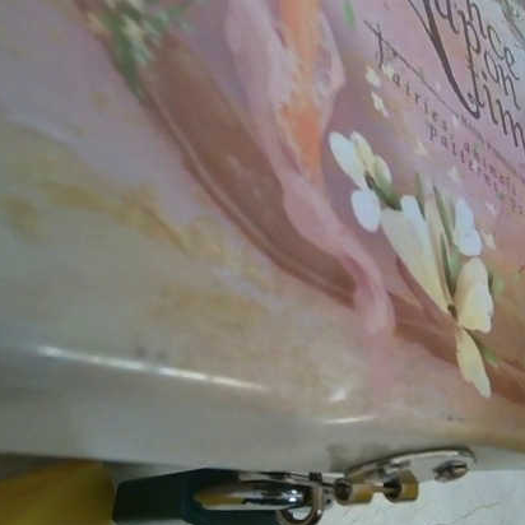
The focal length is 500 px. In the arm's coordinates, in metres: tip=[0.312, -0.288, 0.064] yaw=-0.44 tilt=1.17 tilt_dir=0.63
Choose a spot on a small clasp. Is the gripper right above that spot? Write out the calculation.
Small clasp: at (403, 478)
Spot straight below the gripper: (329, 486)
Gap right in the image ≈ -0.012 m (measured parallel to the ground, though from here the point appears right of the landing spot)
Gap up in the image ≈ -0.002 m
Image right, in the arm's axes = (cos(yaw), sin(yaw)) = (cos(-0.44), sin(-0.44)) = (0.905, -0.426)
Image up, in the arm's axes = (-sin(yaw), cos(yaw)) = (0.426, 0.905)
Move = gap right × image right + gap up × image up = -0.012 × (0.905, -0.426) + (-0.002) × (0.426, 0.905) = (-0.012, 0.003) m
Target = tip + move = (0.312, -0.288) + (-0.012, 0.003) = (0.300, -0.285) m
Length of the move = √((-0.012)² + 0.003²) = 0.012 m
Lined up (within 0.02 m)? 0.012 < 0.02, so yes
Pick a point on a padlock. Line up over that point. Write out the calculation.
Padlock: at (185, 502)
Spot straight below the gripper: (329, 486)
Gap right in the image ≈ -0.017 m
Gap up in the image ≈ -0.002 m
Image right, in the arm's axes = (cos(yaw), sin(yaw)) = (cos(-0.44), sin(-0.44)) = (0.905, -0.426)
Image up, in the arm's axes = (-sin(yaw), cos(yaw)) = (0.426, 0.905)
Move = gap right × image right + gap up × image up = -0.017 × (0.905, -0.426) + (-0.002) × (0.426, 0.905) = (-0.016, 0.005) m
Target = tip + move = (0.312, -0.288) + (-0.016, 0.005) = (0.296, -0.283) m
Length of the move = √((-0.016)² + 0.005²) = 0.017 m
Lined up already (within 0.02 m)? 0.017 < 0.02, so yes
